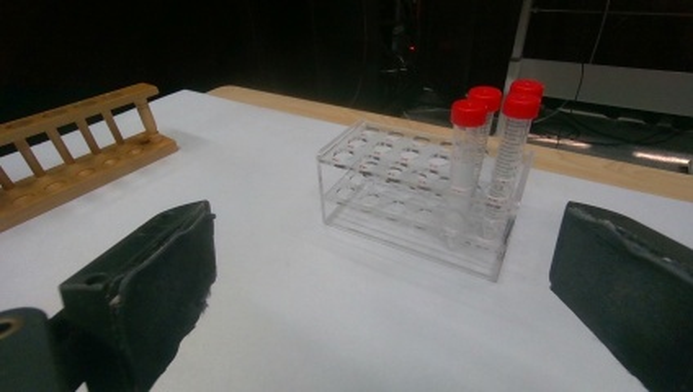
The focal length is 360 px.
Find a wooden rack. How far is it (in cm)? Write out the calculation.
Location: (31, 195)
Edge pixels: (61, 109), (89, 191)
Size in the image = sqrt((89 - 61)**2 + (191 - 109)**2) = 87 px
Physical size ~ 9.0 cm
Depth = focal length * physical size / size in the image = 360 * 9.0 / 87 = 37.2 cm
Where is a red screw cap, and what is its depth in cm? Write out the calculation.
Location: (520, 105)
Edge pixels: (504, 104), (538, 108)
Size in the image = sqrt((538 - 504)**2 + (108 - 104)**2) = 34 px
Physical size ~ 2.0 cm
Depth = focal length * physical size / size in the image = 360 * 2.0 / 34 = 21.2 cm
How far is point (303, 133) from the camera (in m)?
0.490
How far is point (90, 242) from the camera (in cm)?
32.7
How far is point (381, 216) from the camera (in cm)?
32.6
